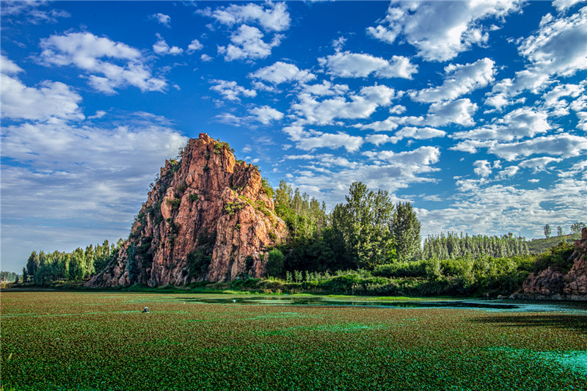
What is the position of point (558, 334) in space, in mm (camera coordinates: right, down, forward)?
(10659, 5618, 12977)

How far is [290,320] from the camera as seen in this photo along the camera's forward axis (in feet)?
56.7

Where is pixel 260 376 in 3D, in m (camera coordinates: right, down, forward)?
(-0.83, 4.51, 8.02)

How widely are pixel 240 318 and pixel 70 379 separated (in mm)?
11510

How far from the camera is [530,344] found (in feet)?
37.8

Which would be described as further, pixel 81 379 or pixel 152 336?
pixel 152 336

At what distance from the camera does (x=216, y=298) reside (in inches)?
1591

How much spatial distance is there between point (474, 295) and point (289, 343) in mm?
33925

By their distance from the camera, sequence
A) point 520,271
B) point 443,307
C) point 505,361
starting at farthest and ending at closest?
point 520,271 → point 443,307 → point 505,361

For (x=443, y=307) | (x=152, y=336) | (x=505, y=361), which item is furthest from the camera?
(x=443, y=307)

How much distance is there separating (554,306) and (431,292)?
16191 mm

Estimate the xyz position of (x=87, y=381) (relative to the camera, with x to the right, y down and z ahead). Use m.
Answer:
(-4.97, 4.48, 7.78)

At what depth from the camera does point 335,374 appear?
8180mm

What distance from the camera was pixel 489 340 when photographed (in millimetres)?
12055

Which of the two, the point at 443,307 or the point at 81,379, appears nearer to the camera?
the point at 81,379

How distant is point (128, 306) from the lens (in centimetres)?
2711

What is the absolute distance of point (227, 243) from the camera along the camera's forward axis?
7056 centimetres

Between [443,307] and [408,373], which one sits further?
[443,307]

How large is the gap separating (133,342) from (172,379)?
520 cm

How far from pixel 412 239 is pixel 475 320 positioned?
57475 millimetres

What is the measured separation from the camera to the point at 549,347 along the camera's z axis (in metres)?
11.1

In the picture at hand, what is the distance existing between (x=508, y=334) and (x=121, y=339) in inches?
610

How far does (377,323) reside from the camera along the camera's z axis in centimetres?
1658
